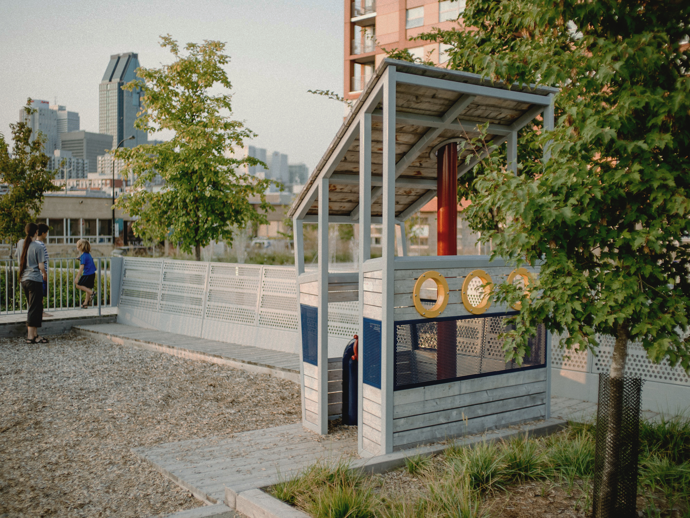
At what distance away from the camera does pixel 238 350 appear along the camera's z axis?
10.4 m

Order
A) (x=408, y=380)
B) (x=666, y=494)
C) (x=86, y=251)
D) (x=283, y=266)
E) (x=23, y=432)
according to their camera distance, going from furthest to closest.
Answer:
(x=86, y=251), (x=283, y=266), (x=23, y=432), (x=408, y=380), (x=666, y=494)

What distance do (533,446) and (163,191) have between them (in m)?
12.5

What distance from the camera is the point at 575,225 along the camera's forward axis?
3.38 m

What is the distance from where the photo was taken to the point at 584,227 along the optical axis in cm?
339

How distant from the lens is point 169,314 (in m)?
12.7

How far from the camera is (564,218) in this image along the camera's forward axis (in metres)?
3.19

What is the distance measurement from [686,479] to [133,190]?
1402 centimetres

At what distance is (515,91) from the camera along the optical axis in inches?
218

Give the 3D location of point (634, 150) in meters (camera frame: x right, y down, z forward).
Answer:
(1.58, -0.59, 3.11)

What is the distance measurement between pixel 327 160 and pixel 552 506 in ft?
12.0

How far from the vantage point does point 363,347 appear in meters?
5.23

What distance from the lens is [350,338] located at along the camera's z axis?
29.3ft

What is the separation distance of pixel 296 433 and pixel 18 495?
263 cm

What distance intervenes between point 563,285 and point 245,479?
115 inches

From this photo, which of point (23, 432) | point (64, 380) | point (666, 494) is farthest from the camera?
point (64, 380)

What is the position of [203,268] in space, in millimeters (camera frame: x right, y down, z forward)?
(-2976, 193, 11922)

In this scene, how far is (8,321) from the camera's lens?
41.1 feet

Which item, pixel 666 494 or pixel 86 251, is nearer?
pixel 666 494

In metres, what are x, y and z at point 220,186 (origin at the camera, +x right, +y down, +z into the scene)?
(-3.19, -1.85, 14.51)

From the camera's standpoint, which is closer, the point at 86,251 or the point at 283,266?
the point at 283,266

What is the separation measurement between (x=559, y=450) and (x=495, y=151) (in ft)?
8.05

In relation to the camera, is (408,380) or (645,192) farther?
(408,380)
